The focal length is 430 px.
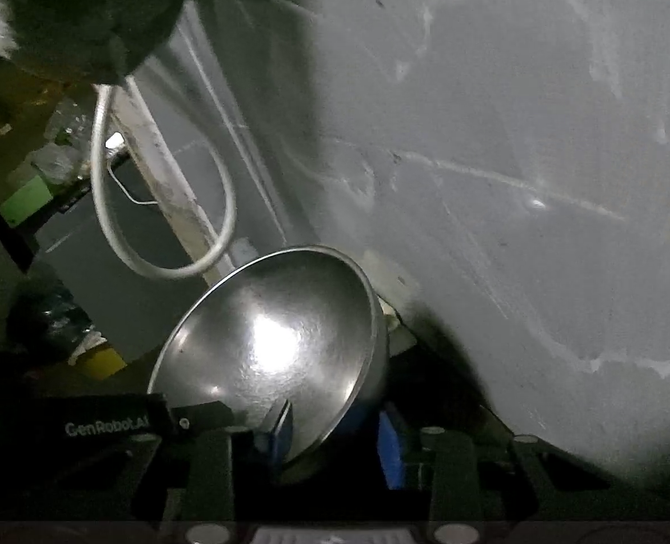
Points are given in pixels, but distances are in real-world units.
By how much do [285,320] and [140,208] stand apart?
2.795 ft

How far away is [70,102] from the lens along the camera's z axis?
144.6 cm

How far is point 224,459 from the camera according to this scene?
7.8cm

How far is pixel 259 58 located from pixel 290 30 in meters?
0.081

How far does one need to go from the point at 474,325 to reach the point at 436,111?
95mm

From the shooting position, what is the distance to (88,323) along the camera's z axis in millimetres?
1403

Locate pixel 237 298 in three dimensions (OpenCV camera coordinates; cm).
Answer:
(-4.8, 1.3, 20.5)

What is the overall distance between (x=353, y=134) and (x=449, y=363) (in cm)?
13.5

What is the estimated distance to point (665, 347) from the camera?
0.075 meters

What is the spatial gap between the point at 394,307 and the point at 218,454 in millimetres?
211

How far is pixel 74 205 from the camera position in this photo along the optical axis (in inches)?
33.47

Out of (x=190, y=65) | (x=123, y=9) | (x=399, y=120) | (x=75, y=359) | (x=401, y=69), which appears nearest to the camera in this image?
(x=401, y=69)

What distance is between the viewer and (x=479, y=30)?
8.4cm

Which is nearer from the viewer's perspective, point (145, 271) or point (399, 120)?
point (399, 120)

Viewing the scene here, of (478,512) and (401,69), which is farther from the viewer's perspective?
(401,69)

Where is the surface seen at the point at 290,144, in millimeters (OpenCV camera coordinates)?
(-33, -96, 307)

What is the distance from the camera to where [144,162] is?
1.854 feet

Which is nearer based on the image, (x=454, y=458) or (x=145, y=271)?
(x=454, y=458)

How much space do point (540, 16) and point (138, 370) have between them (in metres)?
0.406

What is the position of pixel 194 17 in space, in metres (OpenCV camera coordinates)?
(-0.140, -0.261, 0.356)

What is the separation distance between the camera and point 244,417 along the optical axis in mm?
182

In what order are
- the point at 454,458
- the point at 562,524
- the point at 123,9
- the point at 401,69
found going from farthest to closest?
the point at 123,9 → the point at 401,69 → the point at 454,458 → the point at 562,524

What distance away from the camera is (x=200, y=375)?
194 millimetres
